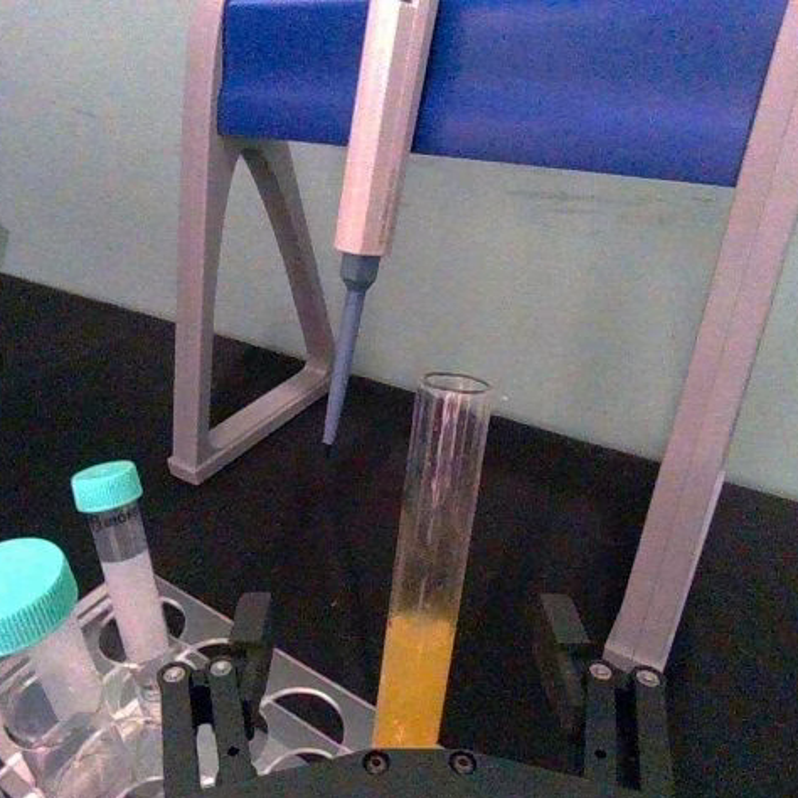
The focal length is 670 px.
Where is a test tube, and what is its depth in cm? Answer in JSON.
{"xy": [452, 413], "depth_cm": 14.7}
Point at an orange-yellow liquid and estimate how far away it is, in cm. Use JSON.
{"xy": [418, 649], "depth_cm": 16.6}
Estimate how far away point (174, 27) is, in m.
0.500
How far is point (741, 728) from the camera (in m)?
0.272
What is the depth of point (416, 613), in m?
0.163
